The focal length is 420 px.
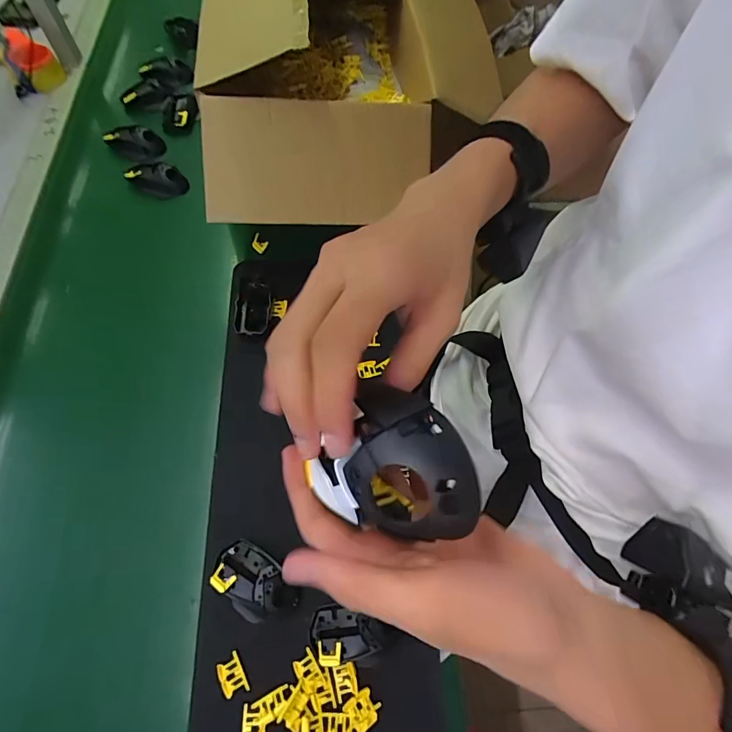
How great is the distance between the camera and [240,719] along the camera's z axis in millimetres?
498

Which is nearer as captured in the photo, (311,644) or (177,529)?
(311,644)

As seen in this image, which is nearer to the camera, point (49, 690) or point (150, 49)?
point (49, 690)

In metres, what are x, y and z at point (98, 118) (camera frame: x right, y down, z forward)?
(-0.607, -0.562, 0.945)

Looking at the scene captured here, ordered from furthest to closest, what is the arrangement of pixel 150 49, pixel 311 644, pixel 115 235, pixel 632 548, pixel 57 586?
pixel 150 49, pixel 115 235, pixel 57 586, pixel 311 644, pixel 632 548

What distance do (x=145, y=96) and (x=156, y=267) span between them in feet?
1.27

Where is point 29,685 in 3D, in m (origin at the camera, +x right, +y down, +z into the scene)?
(-0.449, 0.425, 0.556)

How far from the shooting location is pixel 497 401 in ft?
1.15

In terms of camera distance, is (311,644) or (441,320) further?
(311,644)

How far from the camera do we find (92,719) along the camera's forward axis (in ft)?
1.82

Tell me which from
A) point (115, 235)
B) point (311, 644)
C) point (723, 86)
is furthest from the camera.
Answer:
point (115, 235)

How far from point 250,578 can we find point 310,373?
0.45 meters

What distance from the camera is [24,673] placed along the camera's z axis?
56.2 cm

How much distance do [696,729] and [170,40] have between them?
4.356 ft

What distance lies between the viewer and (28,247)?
0.81 m

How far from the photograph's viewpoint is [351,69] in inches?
34.75

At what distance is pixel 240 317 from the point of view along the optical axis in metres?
0.68

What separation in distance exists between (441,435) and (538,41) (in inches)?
11.23

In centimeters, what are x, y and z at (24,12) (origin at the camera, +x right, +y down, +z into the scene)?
(-77.8, -80.5, 95.1)

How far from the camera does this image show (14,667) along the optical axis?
56.0cm

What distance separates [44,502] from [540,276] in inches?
29.76

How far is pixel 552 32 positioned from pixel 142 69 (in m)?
1.02

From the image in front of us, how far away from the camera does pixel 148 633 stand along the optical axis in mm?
635
